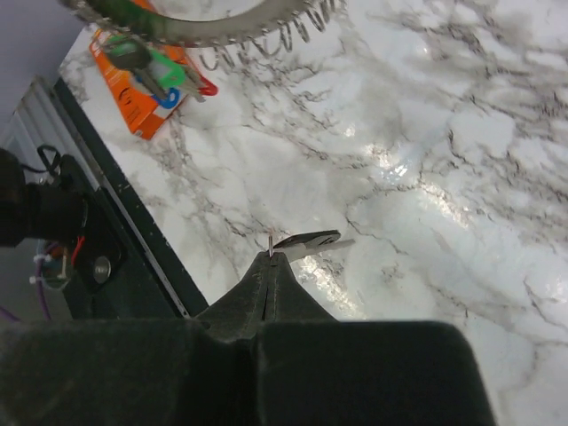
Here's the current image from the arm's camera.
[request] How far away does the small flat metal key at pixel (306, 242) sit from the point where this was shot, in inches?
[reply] Around 7 inches.
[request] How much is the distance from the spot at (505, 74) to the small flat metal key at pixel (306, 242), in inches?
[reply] I get 8 inches.
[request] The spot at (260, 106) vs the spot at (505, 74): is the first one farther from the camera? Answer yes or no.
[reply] Yes.
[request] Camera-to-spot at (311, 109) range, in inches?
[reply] I'd say 12 inches.
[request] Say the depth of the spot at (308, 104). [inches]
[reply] I'd say 12 inches.
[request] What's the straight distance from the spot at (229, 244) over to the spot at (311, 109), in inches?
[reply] roughly 6 inches
